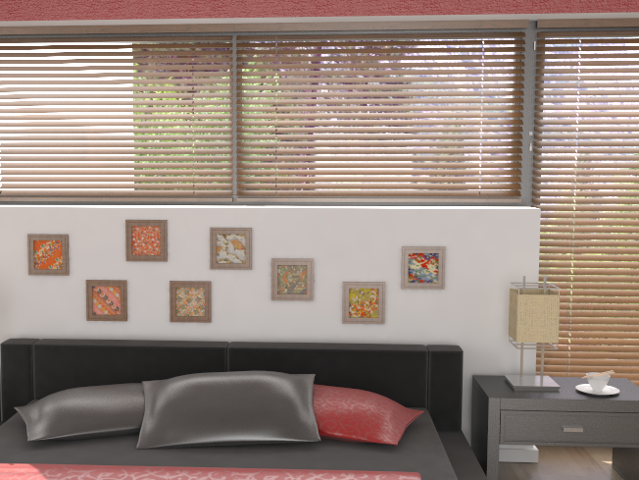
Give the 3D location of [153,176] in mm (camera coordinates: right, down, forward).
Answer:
(-858, -329, 4441)

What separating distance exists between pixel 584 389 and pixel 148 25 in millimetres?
2677

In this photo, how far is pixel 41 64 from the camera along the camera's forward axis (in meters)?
4.40

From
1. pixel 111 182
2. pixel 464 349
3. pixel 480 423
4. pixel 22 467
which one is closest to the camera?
pixel 22 467

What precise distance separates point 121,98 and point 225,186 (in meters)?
0.71

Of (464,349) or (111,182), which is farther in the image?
(111,182)

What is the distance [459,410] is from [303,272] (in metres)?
0.95

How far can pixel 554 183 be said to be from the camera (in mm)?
4439

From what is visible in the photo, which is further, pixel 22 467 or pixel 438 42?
pixel 438 42

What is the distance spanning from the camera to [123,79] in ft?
14.4

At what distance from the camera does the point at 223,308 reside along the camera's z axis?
416 centimetres

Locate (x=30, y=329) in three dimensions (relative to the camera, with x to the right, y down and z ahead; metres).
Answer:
(-1.42, 0.44, 4.17)

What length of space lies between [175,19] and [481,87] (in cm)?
152

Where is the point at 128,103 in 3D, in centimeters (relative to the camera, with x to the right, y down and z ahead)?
(-96, -69, 435)

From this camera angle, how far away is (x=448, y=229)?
4120 millimetres

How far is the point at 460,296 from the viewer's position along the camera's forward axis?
163 inches

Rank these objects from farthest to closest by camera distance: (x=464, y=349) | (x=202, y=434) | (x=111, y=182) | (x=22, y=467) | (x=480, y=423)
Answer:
(x=111, y=182) → (x=464, y=349) → (x=480, y=423) → (x=202, y=434) → (x=22, y=467)

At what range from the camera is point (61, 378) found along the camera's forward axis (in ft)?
13.1

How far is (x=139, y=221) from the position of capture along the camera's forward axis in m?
4.11

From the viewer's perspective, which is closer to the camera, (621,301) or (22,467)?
(22,467)

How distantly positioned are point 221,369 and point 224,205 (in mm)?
847

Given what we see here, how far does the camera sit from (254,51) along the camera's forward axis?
4.34 meters

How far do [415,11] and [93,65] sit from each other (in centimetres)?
163
